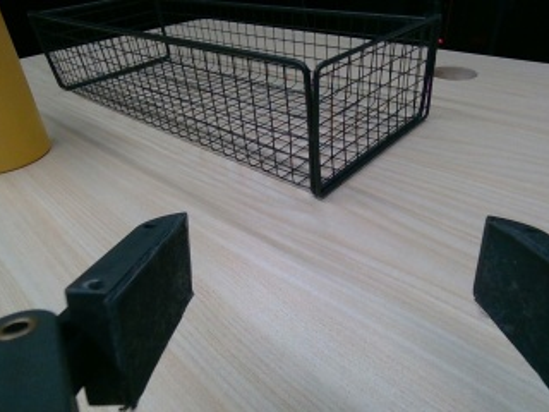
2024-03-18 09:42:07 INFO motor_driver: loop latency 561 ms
### Which is at a greater distance from the camera, the basket at pixel [371, 110] or point [278, 31]? Use a full sentence.
Of the basket at pixel [371, 110] and point [278, 31], the more distant from the viewpoint is point [278, 31].

### Relative to the camera, is point [414, 134] farther off than point [158, 266]? Yes or no?
Yes.

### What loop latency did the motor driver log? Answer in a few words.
561 ms

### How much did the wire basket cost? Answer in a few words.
Can't tell from the photo.

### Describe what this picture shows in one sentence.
A dark wire mesh basket sits on a pale wood-grain surface near a yellow object at the left edge, with two dark gripper fingers in the foreground.

### 65mm: is point [536, 380] farther than that from the camera? Yes or no?
Yes.

### Range to point [328, 162]? Tell me briefly.
The z-distance from the camera to point [328, 162] is 255mm.

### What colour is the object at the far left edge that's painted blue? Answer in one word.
Yellow

